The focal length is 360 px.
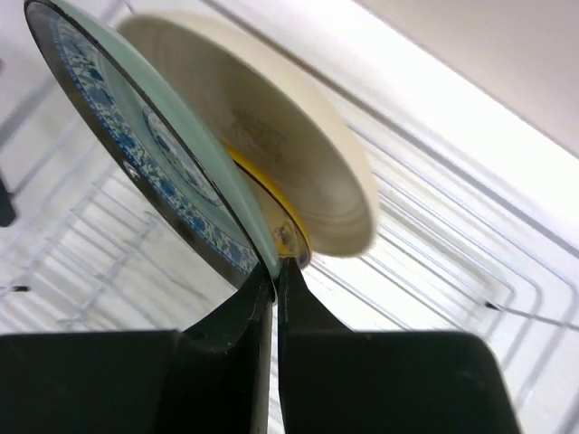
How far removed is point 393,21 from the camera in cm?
35.6

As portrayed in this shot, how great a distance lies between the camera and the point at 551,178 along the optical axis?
35.2 centimetres

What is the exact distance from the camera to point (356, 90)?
355 mm

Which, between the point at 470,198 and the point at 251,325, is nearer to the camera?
the point at 251,325

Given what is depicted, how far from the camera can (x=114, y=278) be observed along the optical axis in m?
0.324

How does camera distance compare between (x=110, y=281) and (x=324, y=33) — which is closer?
(x=110, y=281)

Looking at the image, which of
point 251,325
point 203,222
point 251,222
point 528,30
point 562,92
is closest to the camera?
point 251,325

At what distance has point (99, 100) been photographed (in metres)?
0.173

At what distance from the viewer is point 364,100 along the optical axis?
354 millimetres

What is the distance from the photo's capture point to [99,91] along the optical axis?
0.548 feet

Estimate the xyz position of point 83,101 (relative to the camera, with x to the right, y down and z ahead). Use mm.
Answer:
(-104, -59, 178)

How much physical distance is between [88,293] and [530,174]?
438mm

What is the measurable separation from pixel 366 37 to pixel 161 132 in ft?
0.919

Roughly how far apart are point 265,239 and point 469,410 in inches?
3.70

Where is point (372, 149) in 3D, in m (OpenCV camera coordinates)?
(0.079, -0.068, 0.348)

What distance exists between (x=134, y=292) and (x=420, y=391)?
33.4 cm

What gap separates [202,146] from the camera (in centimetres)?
10.3

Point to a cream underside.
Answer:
(280, 154)
